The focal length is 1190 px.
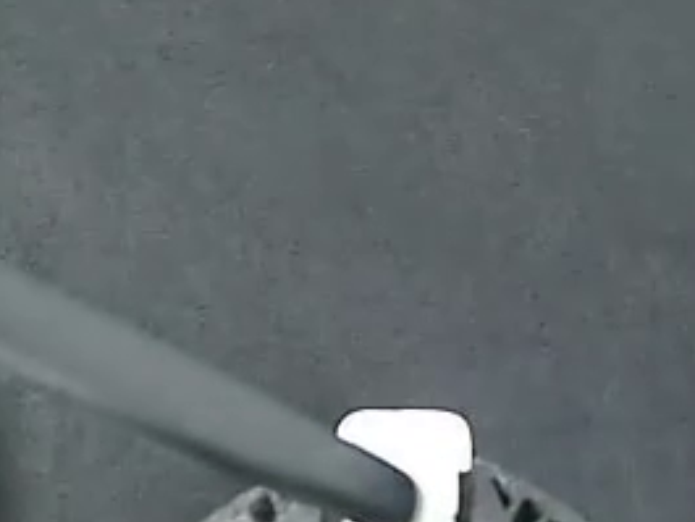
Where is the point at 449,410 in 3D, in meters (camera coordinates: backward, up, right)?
(-0.278, -0.035, 0.024)

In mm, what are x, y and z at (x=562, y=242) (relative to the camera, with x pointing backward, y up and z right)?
(-291, 5, 53)

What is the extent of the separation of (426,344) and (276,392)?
0.122 feet

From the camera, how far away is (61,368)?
8.5cm

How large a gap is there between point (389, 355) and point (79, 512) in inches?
3.13

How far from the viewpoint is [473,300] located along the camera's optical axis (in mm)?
288

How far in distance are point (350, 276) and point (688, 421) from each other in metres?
0.088

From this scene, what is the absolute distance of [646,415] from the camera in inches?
10.74

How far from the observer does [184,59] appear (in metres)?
0.321

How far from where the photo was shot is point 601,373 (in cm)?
27.8

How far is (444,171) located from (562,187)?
30mm

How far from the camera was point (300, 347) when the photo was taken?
0.288 meters

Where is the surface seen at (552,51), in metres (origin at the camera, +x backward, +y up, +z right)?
(-0.311, 0.055, 0.054)

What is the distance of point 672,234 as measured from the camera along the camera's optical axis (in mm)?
289

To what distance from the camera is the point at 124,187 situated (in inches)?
12.14

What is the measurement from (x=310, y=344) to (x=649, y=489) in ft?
0.285

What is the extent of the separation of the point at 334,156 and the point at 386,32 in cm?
3.8

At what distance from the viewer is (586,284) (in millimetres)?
286
